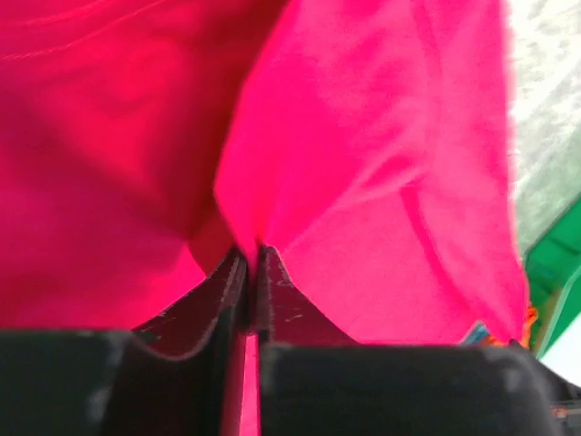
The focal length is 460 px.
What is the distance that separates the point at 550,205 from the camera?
22.43 inches

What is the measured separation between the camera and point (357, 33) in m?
0.195

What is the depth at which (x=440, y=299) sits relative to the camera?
1.468ft

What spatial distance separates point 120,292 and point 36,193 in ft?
0.187

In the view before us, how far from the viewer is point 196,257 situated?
0.197 m

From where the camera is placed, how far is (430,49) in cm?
23.7

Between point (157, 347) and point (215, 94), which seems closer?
point (157, 347)

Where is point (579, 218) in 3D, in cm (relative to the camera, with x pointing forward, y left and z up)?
(62.1, -38.8, 0.0)

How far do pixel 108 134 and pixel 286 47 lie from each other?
76 mm

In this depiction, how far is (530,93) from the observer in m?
0.358

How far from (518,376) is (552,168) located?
0.538 metres

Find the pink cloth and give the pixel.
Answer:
(368, 150)

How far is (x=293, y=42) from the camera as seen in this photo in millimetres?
177

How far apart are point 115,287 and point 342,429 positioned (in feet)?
0.560

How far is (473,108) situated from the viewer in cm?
29.9

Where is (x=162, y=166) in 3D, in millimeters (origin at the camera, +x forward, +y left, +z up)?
(168, 48, 19)

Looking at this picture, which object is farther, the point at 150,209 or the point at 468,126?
the point at 468,126

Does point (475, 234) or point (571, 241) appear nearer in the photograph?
point (475, 234)
